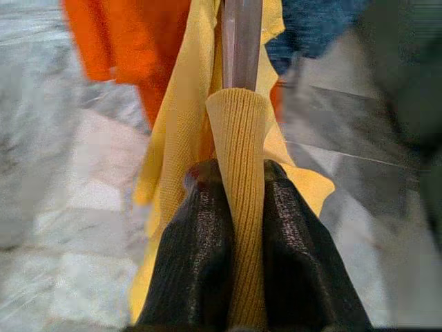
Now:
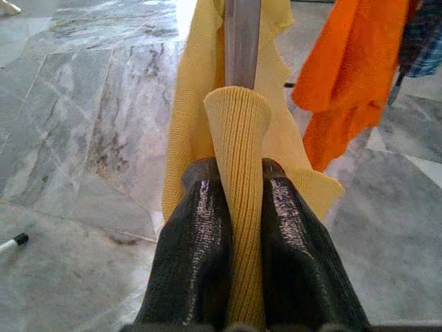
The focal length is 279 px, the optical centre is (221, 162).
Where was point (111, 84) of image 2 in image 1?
[9, 82]
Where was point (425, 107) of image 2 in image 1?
[325, 97]
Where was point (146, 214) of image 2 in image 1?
[29, 218]
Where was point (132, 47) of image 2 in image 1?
[37, 43]
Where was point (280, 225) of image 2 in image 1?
on the gripper
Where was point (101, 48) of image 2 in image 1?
[3, 44]
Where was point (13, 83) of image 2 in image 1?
out of view
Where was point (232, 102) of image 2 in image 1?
moved
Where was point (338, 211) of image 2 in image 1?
hidden
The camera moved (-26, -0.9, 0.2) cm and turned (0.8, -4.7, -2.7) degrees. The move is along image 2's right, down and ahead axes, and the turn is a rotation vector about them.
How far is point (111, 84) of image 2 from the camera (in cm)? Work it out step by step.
Same point in image 1: (9, 82)
Lens distortion: small
Without the rotation = (9, 82) rotated by (-0.8, 4.7, 2.7) degrees = (47, 82)
Parallax in x = 47 - 111 = -64 px
Pixels from centre = 47 - 221 = -174 px
Depth = (focal length · move right - pixels from centre · move ahead) / parallax = (279 · (-26) - (-174) · 0.2) / (-64) = (-7254 - (-34.8)) / (-64) = -7219.2 / (-64) = 112.8 cm
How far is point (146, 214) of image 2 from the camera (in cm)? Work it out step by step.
Same point in image 1: (29, 218)
Lens distortion: small
Without the rotation = (29, 218) rotated by (-0.8, 4.7, 2.7) degrees = (58, 211)
Parallax in x = 58 - 146 = -88 px
Pixels from centre = 58 - 221 = -163 px
Depth = (focal length · move right - pixels from centre · move ahead) / parallax = (279 · (-26) - (-163) · 0.2) / (-88) = (-7254 - (-32.6)) / (-88) = -7221.4 / (-88) = 82.1 cm
